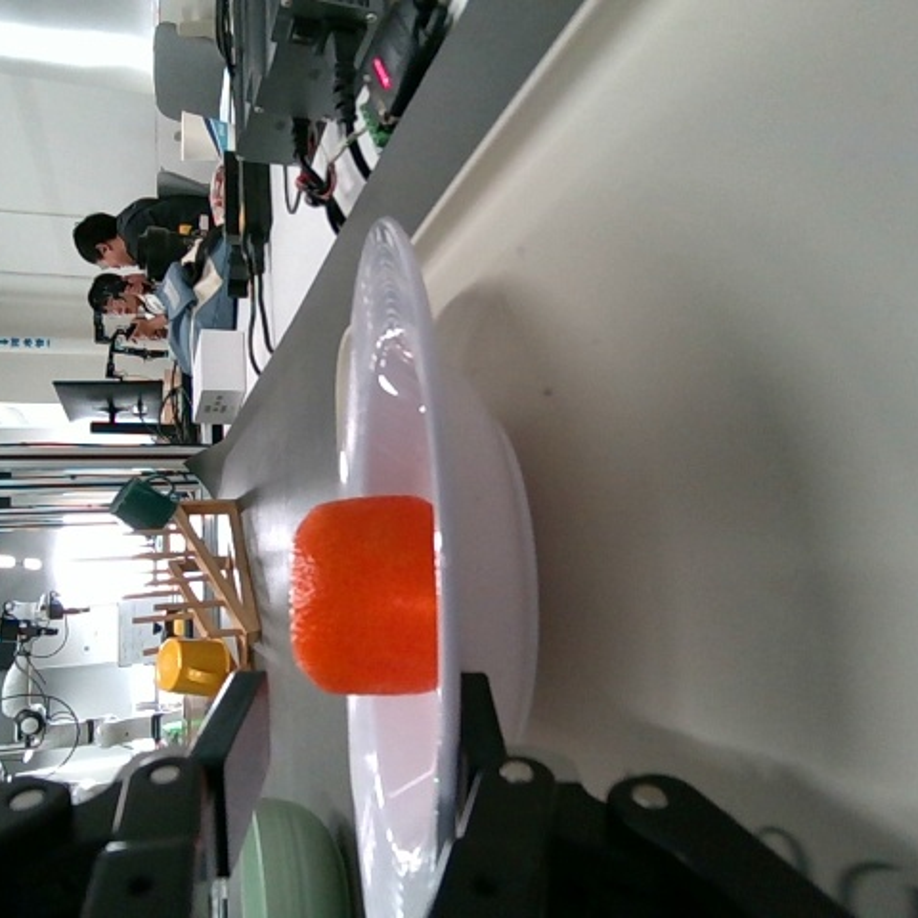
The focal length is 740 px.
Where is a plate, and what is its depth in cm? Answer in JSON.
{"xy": [398, 756], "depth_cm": 25.9}
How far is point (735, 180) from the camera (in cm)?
14.6
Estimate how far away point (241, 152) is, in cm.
59.0
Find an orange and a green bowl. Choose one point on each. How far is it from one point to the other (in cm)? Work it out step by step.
Orange: at (366, 549), depth ≈ 21.0 cm
Green bowl: at (293, 871), depth ≈ 43.7 cm
Gap across the image ≈ 22.5 cm
Depth gap = 43.7 - 21.0 = 22.7 cm
Total distance = √(gap across the image² + depth gap²) = √(22.5² + 22.7²) = 32.0 cm
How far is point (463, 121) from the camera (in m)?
0.29
